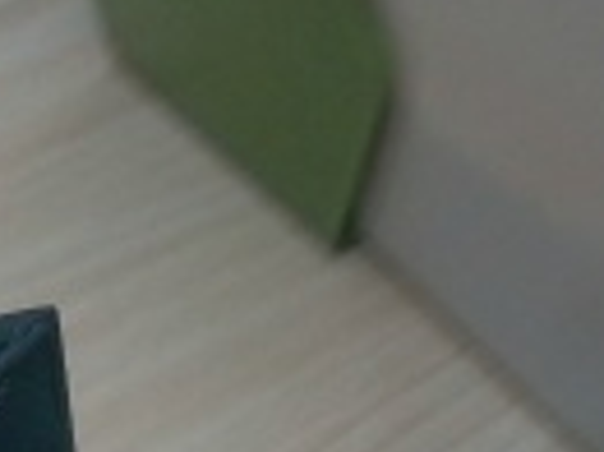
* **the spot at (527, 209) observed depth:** 175 millimeters
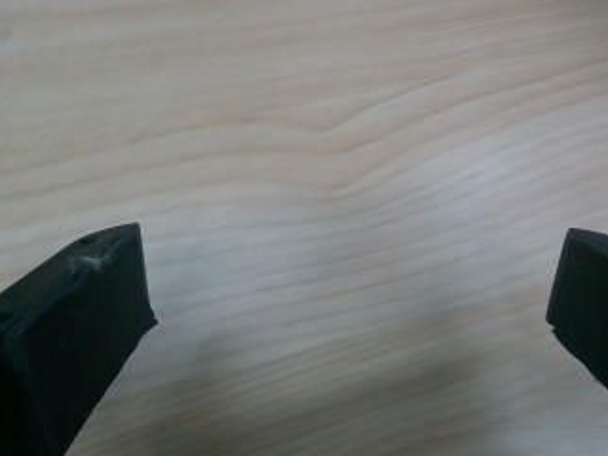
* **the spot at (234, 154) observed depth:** 145 millimeters
